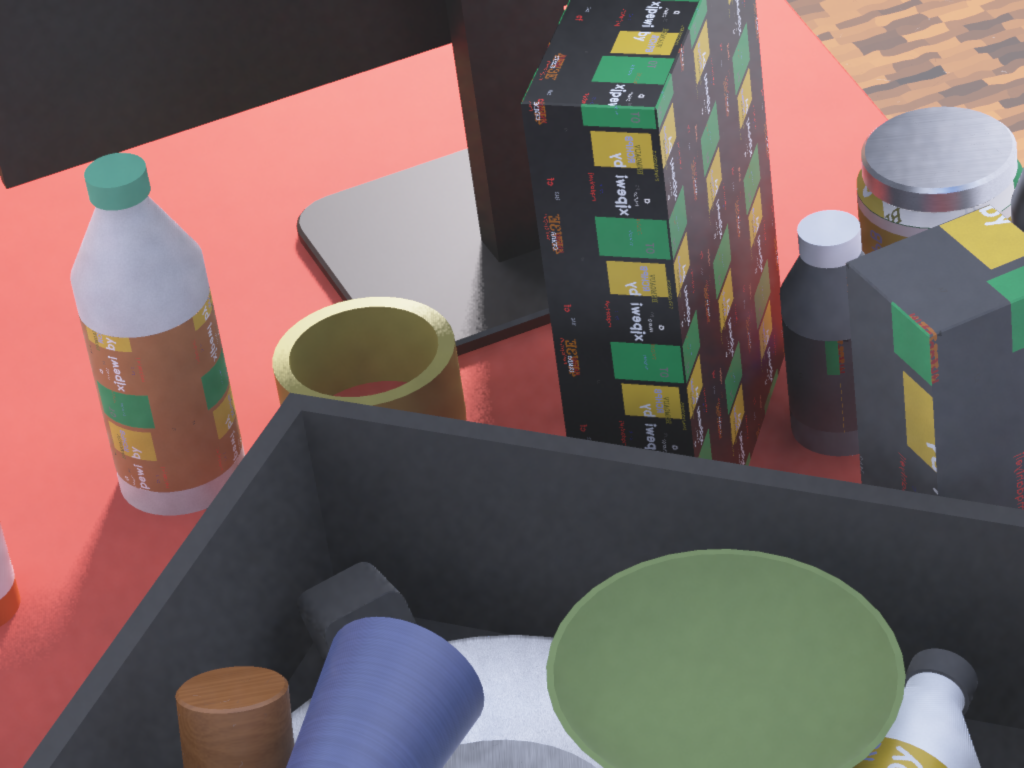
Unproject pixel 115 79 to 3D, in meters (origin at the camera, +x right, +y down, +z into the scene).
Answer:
(-0.198, -0.152, 1.698)

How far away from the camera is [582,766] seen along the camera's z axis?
1.508 meters

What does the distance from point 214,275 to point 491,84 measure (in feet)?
0.680

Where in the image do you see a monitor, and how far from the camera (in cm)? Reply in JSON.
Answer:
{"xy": [279, 49], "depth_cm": 172.8}

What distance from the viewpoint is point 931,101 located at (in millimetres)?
3136

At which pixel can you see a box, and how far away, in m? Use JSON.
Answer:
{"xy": [658, 224], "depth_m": 1.481}

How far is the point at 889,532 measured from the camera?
1.459m

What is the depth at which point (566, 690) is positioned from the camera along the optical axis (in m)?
1.394

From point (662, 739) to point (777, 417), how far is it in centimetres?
34.3

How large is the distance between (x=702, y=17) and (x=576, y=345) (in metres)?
0.158

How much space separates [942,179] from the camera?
167.3cm

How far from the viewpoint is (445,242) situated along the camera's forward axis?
184.3 centimetres

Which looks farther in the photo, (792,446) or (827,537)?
(792,446)

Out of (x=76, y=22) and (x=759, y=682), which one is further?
(x=76, y=22)

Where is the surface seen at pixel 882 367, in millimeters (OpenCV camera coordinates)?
(161, -7, 1471)

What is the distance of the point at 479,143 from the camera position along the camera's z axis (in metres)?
1.781

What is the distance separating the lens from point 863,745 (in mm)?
1365

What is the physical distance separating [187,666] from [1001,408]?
370 millimetres
